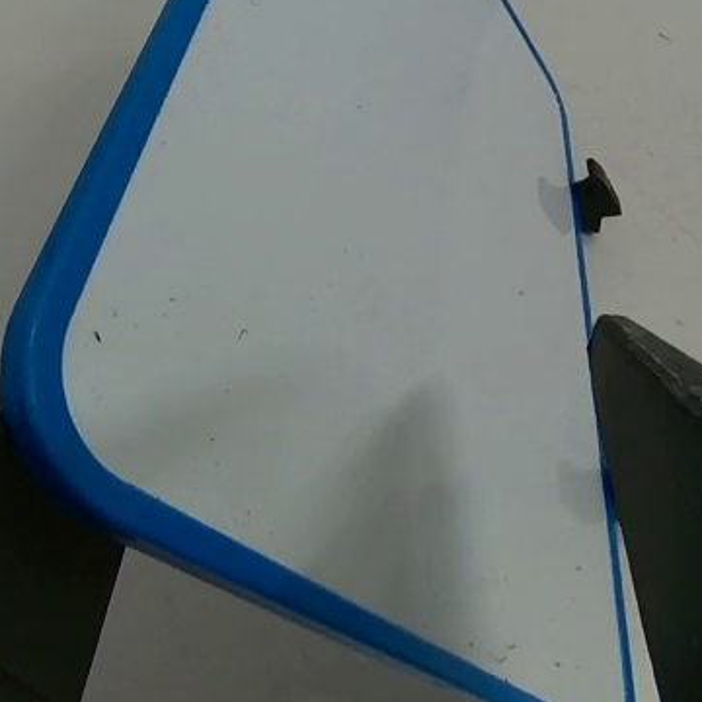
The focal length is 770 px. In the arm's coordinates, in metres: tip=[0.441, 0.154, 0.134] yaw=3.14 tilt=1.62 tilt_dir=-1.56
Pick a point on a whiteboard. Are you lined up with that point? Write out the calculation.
Whiteboard: at (295, 363)
Spot straight below the gripper: (366, 352)
Gap right in the picture ~ -0.015 m
Gap up in the picture ~ -0.013 m
Picture right, in the arm's axes = (cos(yaw), sin(yaw)) = (cos(3.14), sin(3.14)) = (-1.000, 0.002)
Picture up, in the arm's axes = (-sin(yaw), cos(yaw)) = (-0.002, -1.000)
Move = gap right * picture right + gap up * picture up = -0.015 * (-1.000, 0.002) + (-0.013) * (-0.002, -1.000) = (0.015, 0.013) m
Goal = tip + move = (0.441, 0.154) + (0.015, 0.013) = (0.456, 0.167) m
Distance to move = sqrt(0.015**2 + 0.013**2) = 0.01985 m
Lined up (within 0.02 m)? 0.01985 < 0.02, so yes
